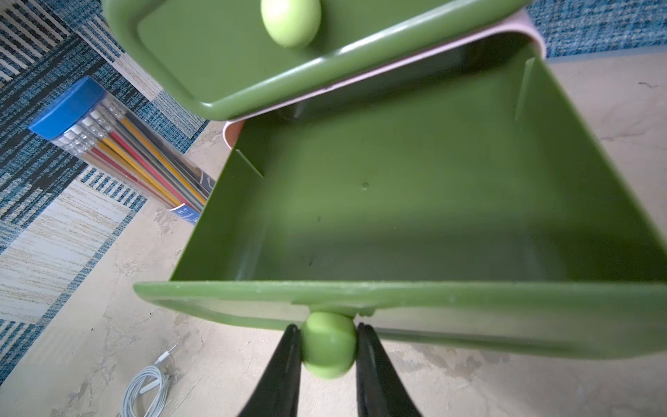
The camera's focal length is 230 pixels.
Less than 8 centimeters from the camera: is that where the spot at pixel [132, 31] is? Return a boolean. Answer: false
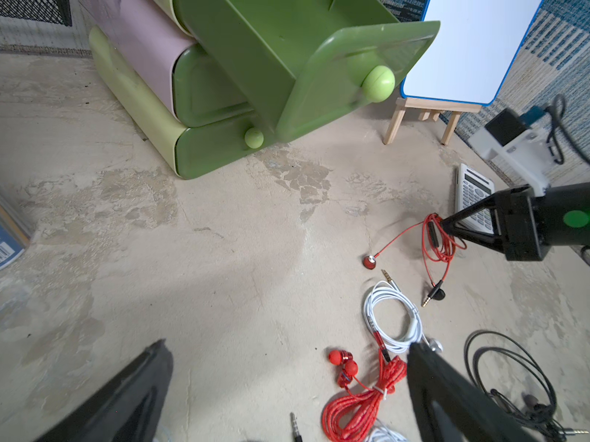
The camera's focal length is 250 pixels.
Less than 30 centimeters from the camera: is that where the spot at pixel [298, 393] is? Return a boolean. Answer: true
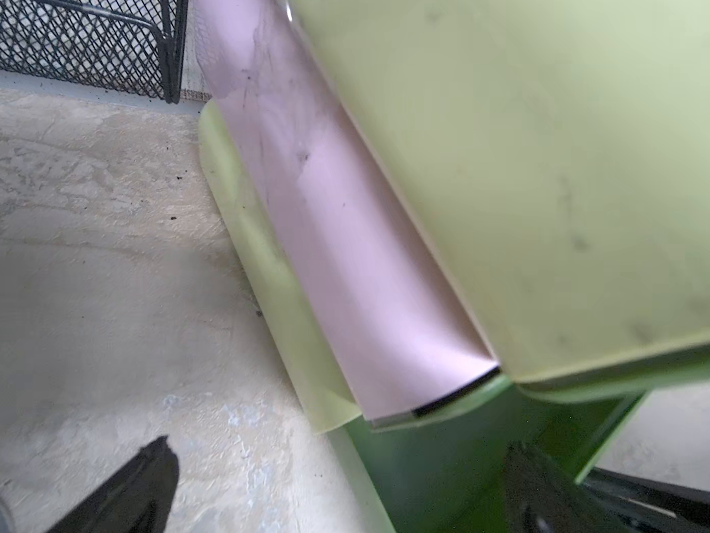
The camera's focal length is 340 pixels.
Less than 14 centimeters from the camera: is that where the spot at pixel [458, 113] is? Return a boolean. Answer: true
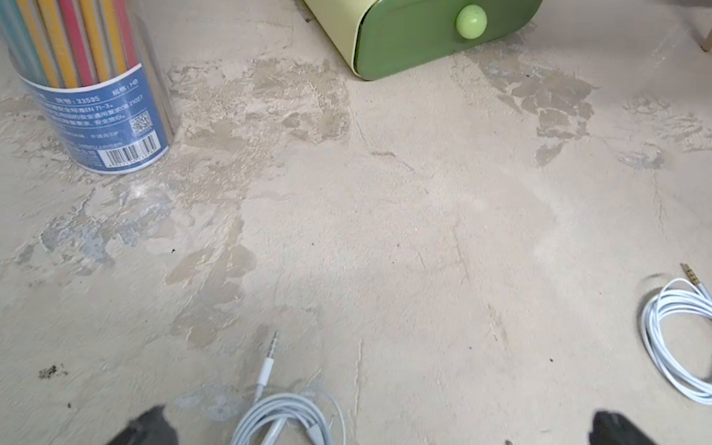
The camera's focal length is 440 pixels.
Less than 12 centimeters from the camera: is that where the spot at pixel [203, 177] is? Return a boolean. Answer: false
